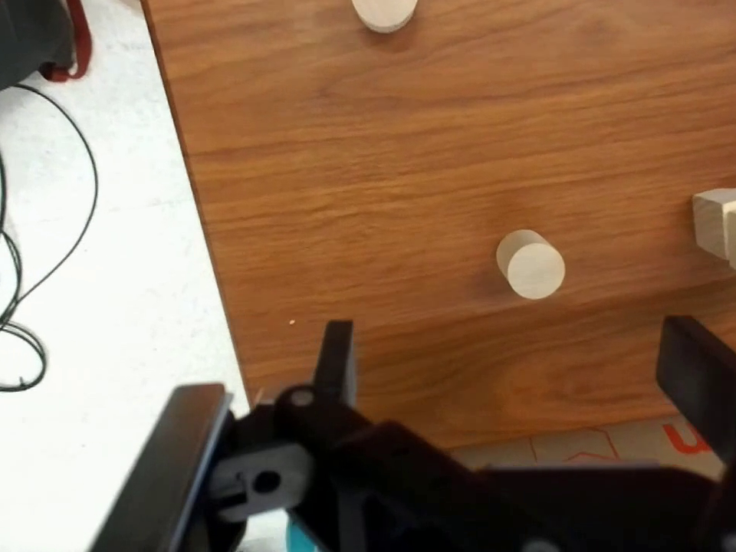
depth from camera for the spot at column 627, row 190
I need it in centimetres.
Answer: 29.6 cm.
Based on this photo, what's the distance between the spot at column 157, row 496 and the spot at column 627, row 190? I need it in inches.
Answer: 11.1 in.
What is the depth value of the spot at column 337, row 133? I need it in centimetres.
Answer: 29.6 cm.
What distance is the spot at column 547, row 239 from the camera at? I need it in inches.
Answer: 12.1 in.
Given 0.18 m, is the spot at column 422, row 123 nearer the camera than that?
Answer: No.
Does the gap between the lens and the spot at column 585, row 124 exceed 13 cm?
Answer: Yes.
